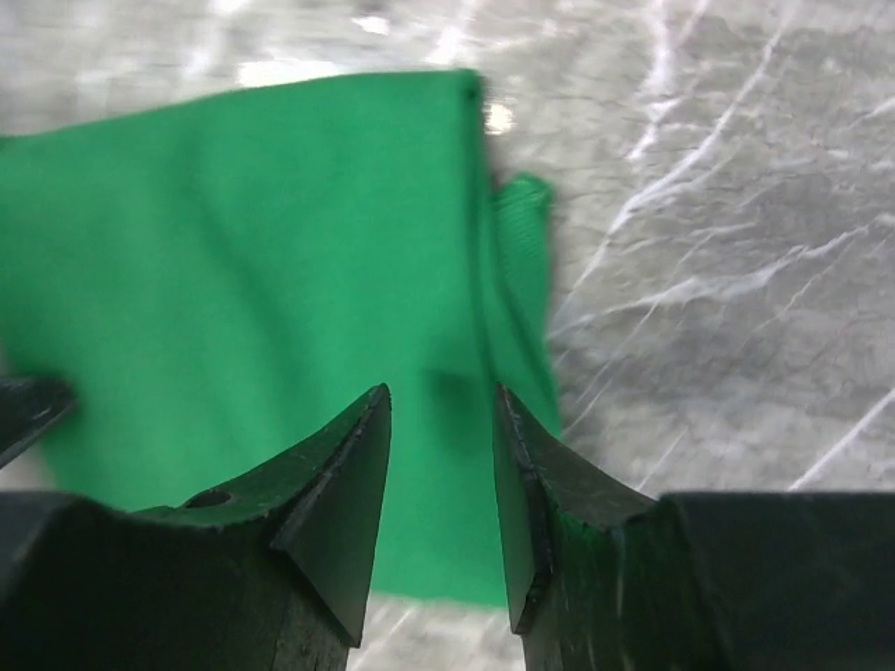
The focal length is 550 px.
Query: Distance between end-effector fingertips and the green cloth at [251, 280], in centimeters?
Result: Something like 8.1 cm.
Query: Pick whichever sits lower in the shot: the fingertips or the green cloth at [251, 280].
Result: In the shot, the fingertips appear lower than the green cloth at [251, 280].
